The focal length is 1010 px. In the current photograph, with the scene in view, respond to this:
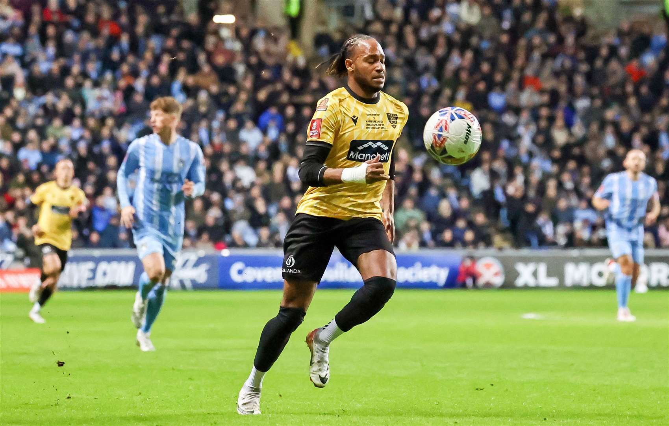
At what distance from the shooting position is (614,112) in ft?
87.6

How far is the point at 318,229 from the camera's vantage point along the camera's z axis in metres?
6.68

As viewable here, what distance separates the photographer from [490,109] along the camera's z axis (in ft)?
86.4

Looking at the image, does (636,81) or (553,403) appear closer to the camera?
(553,403)

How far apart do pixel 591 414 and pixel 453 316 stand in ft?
29.4

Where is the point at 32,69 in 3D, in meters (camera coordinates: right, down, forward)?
(-7.08, -3.37, 23.75)

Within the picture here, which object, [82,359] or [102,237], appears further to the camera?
[102,237]

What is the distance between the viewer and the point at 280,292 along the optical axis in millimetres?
21656

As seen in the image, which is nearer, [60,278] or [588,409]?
[588,409]

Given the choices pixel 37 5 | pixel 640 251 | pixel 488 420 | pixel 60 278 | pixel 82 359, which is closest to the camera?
pixel 488 420

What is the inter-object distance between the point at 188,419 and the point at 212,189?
663 inches

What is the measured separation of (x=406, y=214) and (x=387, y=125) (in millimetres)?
16794

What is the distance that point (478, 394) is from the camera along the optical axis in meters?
7.77

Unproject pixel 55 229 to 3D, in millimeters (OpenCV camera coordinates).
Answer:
(-4094, 240, 14852)

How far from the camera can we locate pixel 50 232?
1482 cm

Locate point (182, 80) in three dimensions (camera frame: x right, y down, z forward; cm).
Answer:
(-363, -316, 2422)

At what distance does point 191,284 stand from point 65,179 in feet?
24.0

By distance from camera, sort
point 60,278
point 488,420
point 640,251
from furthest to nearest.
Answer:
point 60,278 > point 640,251 > point 488,420

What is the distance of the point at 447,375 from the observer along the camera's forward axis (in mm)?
8914

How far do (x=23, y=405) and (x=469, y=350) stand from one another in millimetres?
5470

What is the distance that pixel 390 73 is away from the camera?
86.1 feet

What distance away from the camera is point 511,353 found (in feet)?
35.3

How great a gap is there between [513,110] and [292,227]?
67.1 feet
